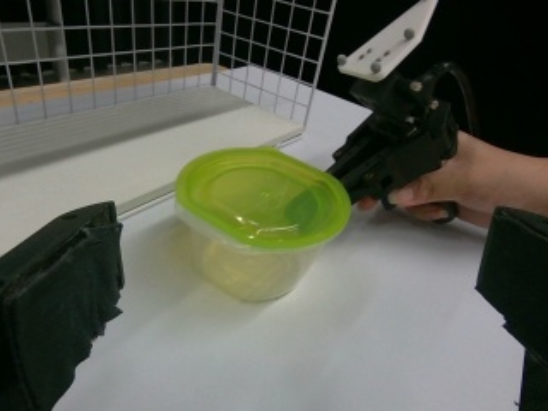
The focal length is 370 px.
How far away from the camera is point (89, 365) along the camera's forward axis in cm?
18.0

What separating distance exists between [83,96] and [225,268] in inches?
12.06

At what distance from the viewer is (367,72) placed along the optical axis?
0.825 feet

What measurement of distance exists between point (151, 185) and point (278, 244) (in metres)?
0.144

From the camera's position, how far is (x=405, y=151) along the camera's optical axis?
0.855 feet

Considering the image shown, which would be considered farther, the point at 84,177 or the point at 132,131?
the point at 132,131

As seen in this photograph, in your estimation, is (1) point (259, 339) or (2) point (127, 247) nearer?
(1) point (259, 339)

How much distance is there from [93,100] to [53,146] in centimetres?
11.3

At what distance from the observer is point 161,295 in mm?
225

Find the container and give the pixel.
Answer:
[262, 220]

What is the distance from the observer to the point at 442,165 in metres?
0.278

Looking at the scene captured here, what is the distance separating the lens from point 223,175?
0.244 m

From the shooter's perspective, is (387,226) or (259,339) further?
(387,226)

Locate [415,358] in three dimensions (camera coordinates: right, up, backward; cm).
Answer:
(8.4, -9.1, -22.2)

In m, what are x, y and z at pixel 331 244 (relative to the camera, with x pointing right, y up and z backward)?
(0.046, -0.031, -0.298)

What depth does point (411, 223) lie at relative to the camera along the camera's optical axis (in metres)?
0.346

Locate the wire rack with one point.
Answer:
(115, 77)

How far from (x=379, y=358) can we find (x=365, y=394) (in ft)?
0.087

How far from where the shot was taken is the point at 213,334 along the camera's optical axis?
0.208 m
